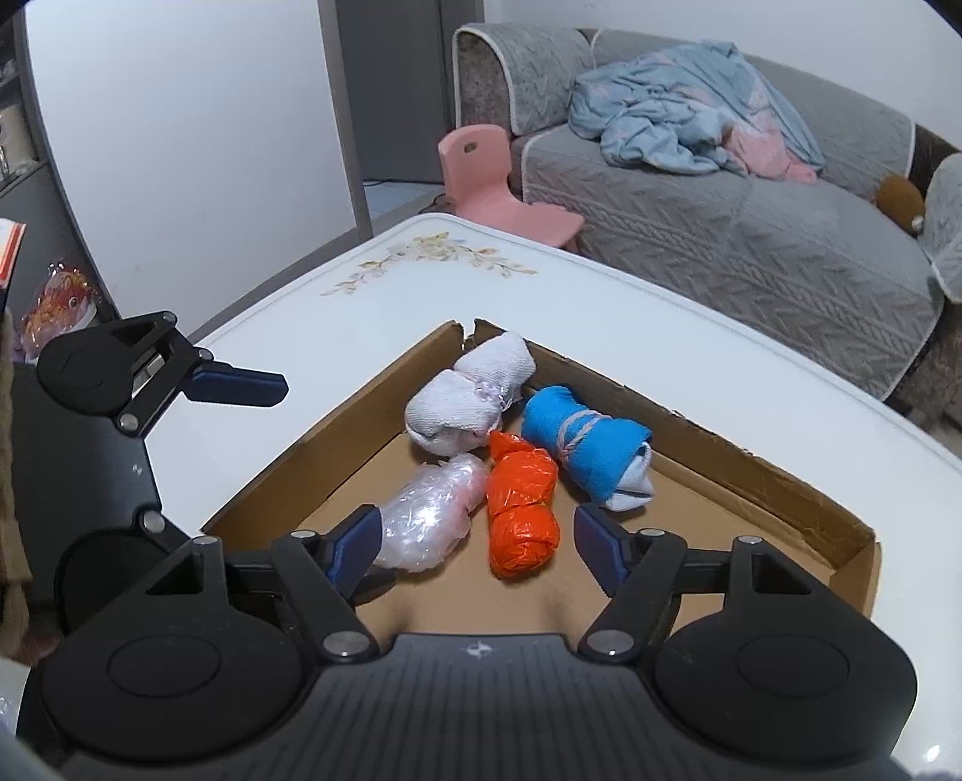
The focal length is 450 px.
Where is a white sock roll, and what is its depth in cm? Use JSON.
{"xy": [469, 397], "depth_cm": 26.2}
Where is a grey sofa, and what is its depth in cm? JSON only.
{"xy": [752, 241], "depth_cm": 82.9}
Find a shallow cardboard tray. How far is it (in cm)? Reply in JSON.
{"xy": [752, 469], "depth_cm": 23.0}
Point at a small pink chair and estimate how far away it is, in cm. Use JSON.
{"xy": [487, 181], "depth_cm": 106.1}
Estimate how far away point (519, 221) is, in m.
1.072
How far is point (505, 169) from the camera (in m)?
1.093
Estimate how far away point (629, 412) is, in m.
0.271
